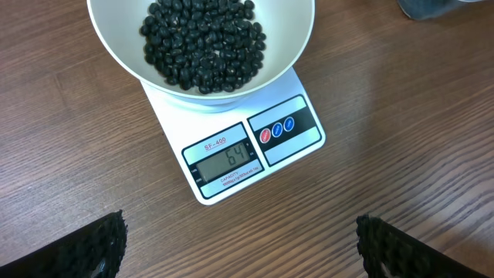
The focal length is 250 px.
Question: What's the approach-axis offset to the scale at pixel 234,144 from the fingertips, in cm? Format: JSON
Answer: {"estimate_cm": 15.5}

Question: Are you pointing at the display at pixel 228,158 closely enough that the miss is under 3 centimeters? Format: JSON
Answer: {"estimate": false}

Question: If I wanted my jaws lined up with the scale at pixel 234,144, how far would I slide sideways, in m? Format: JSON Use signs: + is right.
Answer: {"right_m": -0.013}

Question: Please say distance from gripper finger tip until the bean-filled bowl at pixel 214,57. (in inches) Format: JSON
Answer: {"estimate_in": 7.2}

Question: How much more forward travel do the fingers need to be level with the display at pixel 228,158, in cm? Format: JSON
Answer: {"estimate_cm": 14.7}

